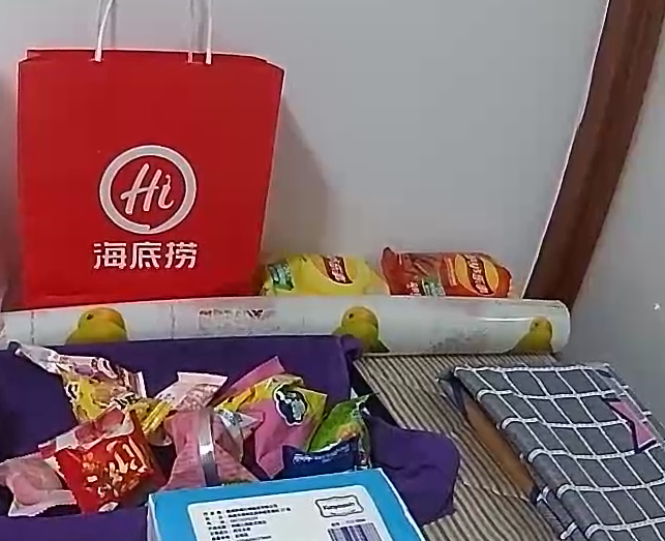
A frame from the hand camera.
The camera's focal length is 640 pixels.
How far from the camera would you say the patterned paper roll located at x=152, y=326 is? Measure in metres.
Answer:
0.538 metres.
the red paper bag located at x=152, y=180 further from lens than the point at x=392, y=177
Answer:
No.
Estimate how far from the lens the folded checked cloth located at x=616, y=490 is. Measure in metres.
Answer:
0.500 metres.
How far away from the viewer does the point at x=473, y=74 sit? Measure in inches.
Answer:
29.4 inches.
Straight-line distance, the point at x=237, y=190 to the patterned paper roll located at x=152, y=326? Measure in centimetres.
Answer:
14.7 centimetres.
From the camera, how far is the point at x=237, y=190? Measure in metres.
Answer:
0.580 metres.
